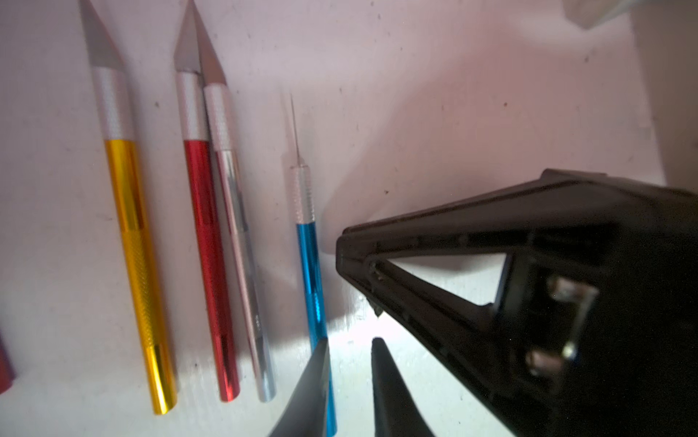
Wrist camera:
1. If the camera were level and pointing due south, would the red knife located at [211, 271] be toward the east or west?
east
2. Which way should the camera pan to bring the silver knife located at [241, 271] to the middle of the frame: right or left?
left
